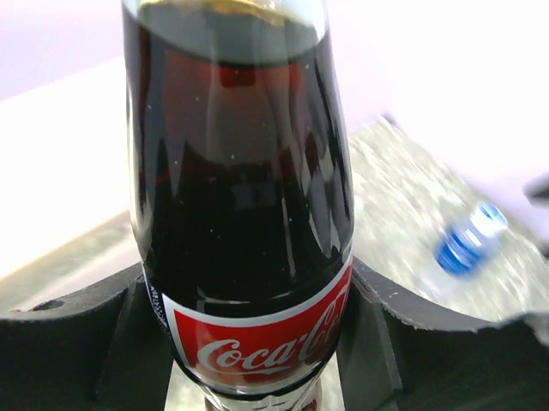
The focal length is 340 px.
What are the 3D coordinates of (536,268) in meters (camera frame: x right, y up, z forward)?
(0.490, -0.113, 0.618)

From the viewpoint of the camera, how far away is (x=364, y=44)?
2.288ft

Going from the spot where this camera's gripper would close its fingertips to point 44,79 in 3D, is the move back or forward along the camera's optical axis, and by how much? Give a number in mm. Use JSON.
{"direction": "forward", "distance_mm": 294}

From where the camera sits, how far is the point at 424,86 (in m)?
0.795

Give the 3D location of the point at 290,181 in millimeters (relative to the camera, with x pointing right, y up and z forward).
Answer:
(3, 5, 67)

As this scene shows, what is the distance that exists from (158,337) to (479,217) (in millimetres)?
454

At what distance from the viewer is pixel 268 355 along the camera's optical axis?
0.255 feet

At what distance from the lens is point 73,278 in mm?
528

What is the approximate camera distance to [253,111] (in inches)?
2.37

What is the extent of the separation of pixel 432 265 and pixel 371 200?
0.714 feet

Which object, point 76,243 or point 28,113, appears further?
point 76,243

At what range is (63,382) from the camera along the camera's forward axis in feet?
0.206

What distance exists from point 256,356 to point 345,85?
0.761m

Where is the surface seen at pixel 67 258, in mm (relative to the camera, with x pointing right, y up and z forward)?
(-388, -95, 627)

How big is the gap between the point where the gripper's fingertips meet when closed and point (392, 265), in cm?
53.0

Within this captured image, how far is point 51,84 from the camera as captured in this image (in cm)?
45.1

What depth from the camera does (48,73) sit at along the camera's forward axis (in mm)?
441

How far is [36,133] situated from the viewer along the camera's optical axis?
48.3cm

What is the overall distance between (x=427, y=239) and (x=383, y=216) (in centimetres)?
9.4

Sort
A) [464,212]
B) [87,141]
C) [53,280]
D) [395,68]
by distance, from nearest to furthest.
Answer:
[87,141], [53,280], [464,212], [395,68]

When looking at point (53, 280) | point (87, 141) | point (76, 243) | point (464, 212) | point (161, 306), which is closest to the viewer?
point (161, 306)

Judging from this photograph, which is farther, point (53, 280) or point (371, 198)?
point (371, 198)

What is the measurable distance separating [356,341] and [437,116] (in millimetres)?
833

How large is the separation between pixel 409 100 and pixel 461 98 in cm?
14.5

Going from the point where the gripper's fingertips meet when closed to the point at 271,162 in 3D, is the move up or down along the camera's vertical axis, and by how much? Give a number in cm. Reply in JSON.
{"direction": "up", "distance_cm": 2.6}

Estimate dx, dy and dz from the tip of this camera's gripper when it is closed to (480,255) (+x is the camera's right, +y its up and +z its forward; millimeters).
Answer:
(293, -49, 311)

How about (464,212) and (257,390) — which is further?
(464,212)
